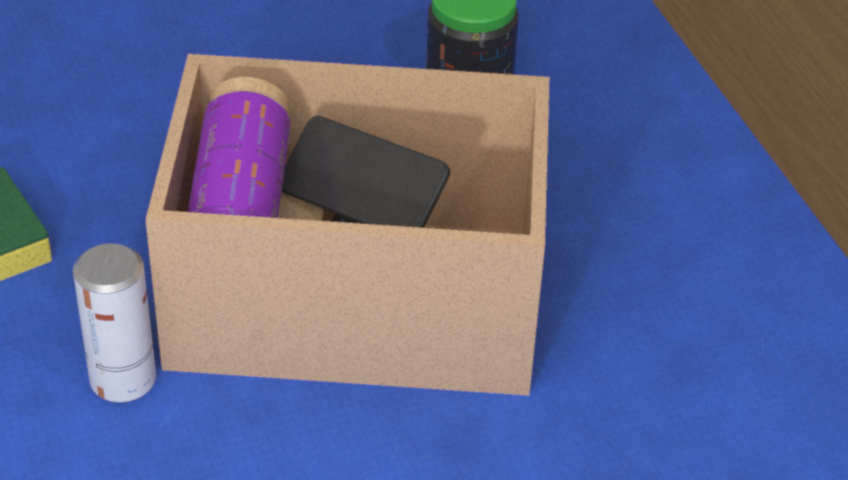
the spot at (x=449, y=117) observed depth: 1.52 m.
the jar at (x=242, y=150) z distance from camera: 1.41 m.
camera depth of the can at (x=115, y=322): 1.39 m.
the phone at (x=363, y=176) depth: 1.45 m.
